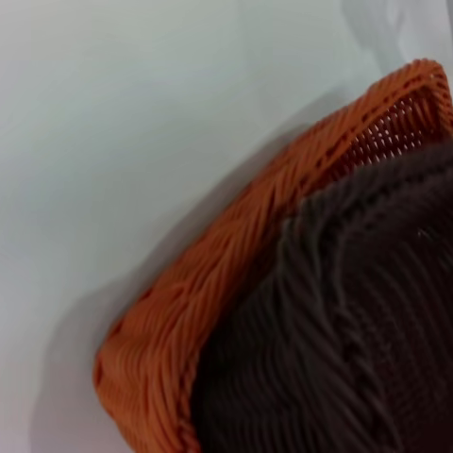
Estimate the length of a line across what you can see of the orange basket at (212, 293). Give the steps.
Real size: about 25.8 cm
Opposite edges: (121, 432), (427, 60)
Size in the image = sqrt((427 - 121)^2 + (432 - 60)^2) = 482 px
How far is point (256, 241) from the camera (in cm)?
23.5
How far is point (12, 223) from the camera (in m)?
0.244
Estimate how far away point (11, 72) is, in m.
0.242
